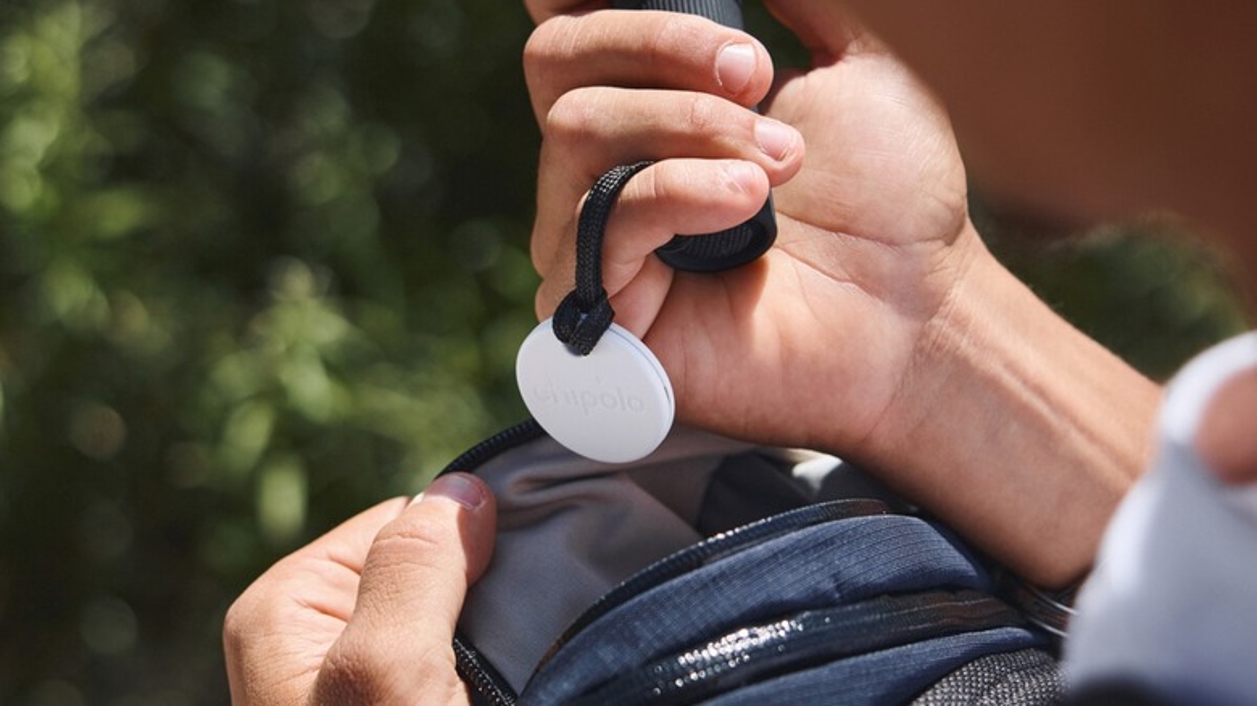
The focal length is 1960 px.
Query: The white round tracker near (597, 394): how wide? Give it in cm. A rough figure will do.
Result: ~4 cm
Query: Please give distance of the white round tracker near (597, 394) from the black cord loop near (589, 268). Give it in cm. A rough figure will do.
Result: ~3 cm
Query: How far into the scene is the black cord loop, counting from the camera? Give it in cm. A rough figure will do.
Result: ~43 cm
